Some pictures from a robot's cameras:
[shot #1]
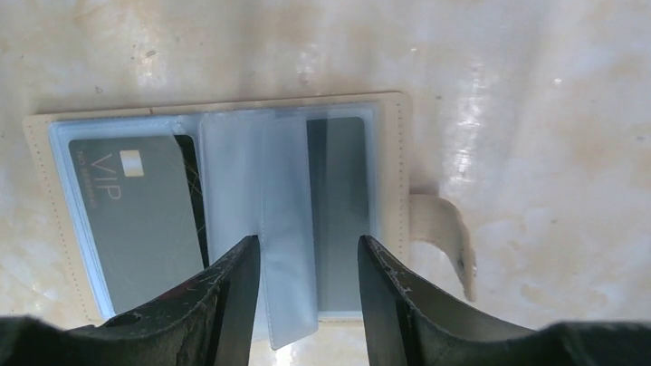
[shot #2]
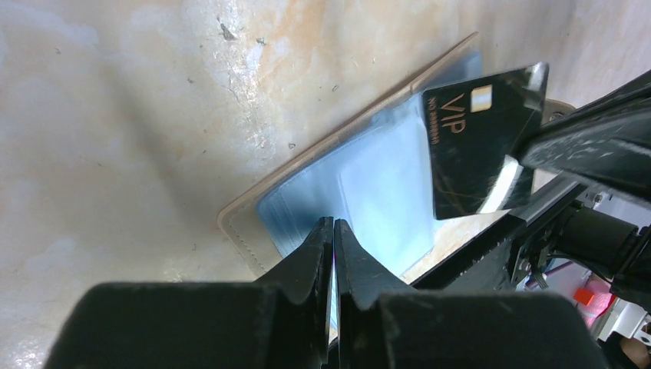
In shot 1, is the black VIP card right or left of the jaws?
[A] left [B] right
A

